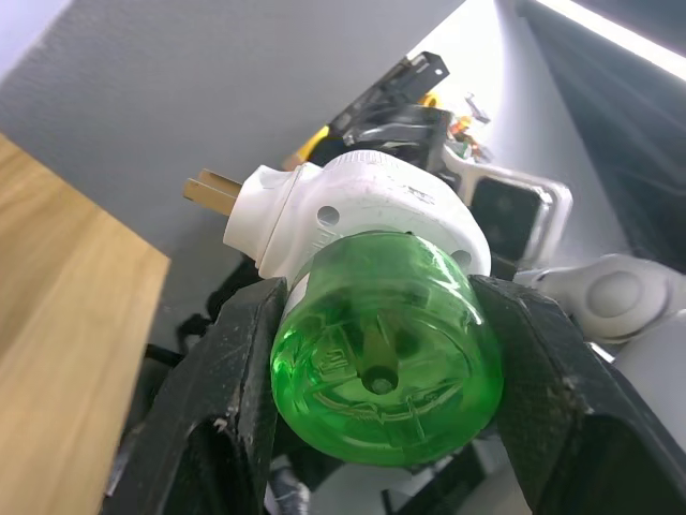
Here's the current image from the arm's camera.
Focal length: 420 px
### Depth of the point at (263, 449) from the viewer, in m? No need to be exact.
0.07 m or so.

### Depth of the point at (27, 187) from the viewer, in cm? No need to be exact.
It's about 44 cm away.

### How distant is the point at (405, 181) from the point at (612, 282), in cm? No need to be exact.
23 cm or so.

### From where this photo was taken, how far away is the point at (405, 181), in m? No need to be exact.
Looks like 0.11 m.

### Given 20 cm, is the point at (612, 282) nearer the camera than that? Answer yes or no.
no

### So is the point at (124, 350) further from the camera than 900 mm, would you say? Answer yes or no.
no

